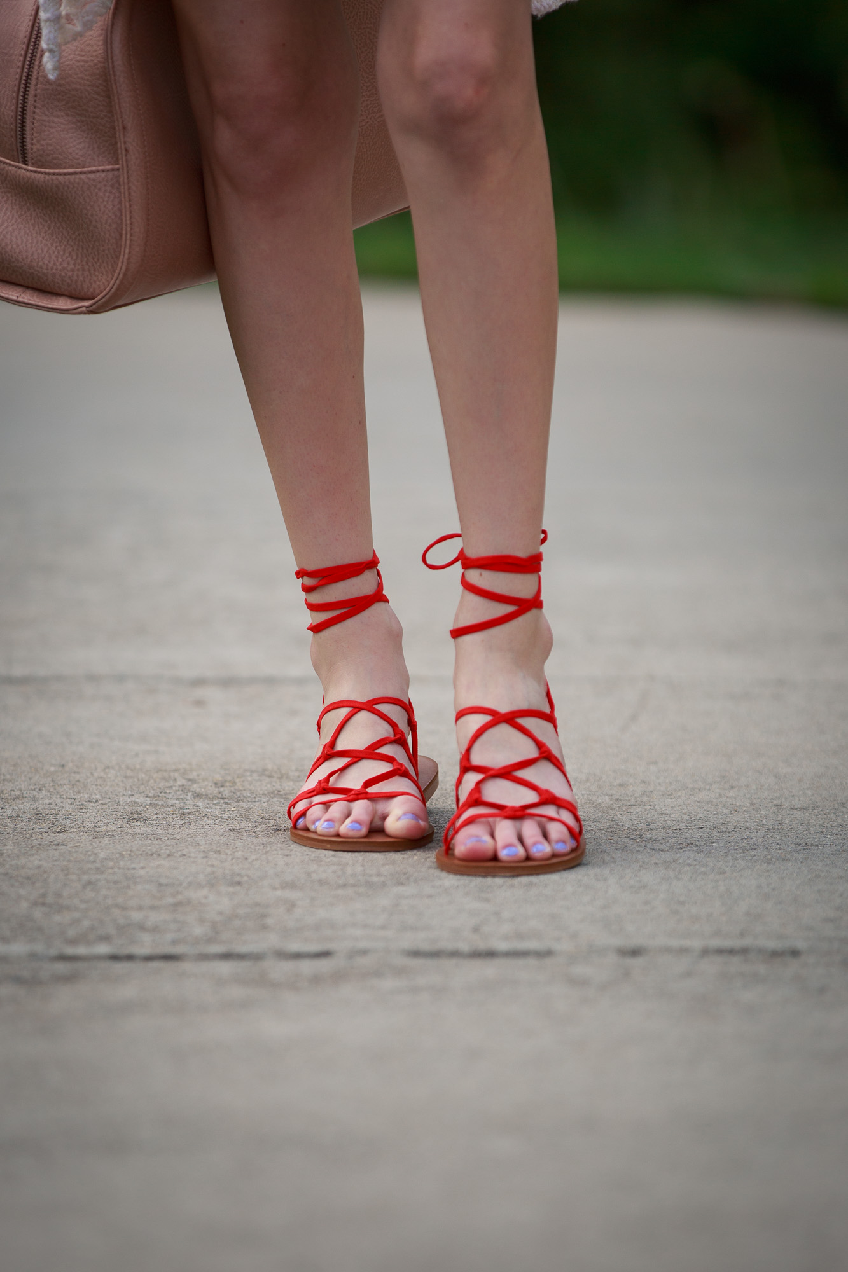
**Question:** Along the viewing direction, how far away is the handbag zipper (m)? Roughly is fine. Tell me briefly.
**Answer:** Close to 1.2 m.

